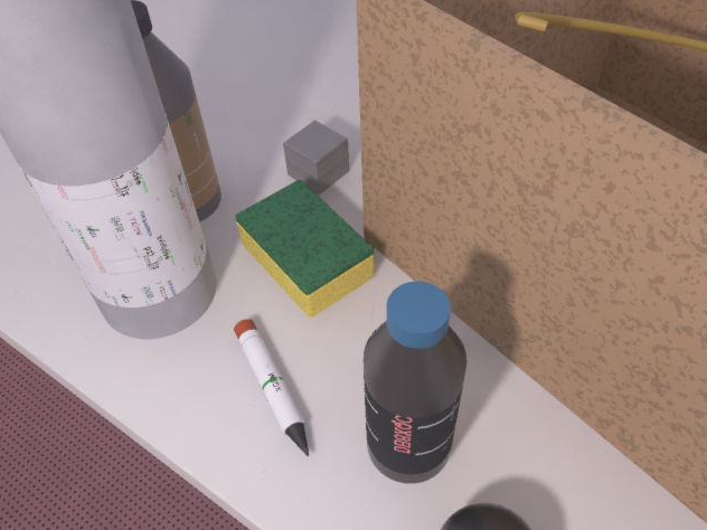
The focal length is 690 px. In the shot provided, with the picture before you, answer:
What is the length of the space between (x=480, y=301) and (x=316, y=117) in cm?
27.3

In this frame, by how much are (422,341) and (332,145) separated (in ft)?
0.928

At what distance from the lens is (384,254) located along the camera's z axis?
536mm

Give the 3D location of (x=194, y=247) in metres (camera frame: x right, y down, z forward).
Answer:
(-0.108, -0.012, 0.466)

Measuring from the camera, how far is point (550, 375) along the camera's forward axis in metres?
0.445

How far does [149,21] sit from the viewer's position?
0.452m

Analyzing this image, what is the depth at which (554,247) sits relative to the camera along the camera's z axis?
1.221 feet

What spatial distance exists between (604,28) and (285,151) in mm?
263

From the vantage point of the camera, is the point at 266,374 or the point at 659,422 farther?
the point at 266,374

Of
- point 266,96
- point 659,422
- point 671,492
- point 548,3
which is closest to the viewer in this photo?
point 659,422

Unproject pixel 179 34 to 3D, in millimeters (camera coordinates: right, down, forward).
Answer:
(-187, -249, 740)

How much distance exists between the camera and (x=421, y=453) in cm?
38.8

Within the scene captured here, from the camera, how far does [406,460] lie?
0.395m

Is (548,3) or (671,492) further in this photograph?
(548,3)

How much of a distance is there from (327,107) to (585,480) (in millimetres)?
402

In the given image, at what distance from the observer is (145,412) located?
18.11 inches

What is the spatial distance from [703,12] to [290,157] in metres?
0.346

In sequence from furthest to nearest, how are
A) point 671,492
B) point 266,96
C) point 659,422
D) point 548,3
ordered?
point 266,96, point 548,3, point 671,492, point 659,422

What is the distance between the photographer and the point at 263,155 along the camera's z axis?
614mm

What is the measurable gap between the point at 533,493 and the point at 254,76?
47.4 cm

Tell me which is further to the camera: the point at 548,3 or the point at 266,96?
the point at 266,96

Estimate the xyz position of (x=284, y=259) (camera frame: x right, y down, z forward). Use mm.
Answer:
(-49, -4, 493)

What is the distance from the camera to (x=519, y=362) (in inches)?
18.39
